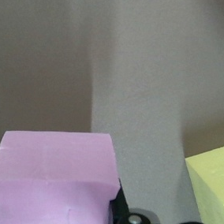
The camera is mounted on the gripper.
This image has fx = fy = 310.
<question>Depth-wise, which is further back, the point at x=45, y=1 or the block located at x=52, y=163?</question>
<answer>The point at x=45, y=1</answer>
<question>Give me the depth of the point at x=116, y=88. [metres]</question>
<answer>0.225 metres</answer>
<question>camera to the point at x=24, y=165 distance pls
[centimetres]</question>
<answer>13.7 centimetres</answer>
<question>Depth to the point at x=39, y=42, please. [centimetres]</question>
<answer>20.9 centimetres</answer>
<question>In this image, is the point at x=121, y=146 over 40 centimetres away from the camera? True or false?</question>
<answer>False</answer>
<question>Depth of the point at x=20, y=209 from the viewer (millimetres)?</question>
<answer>130 millimetres</answer>
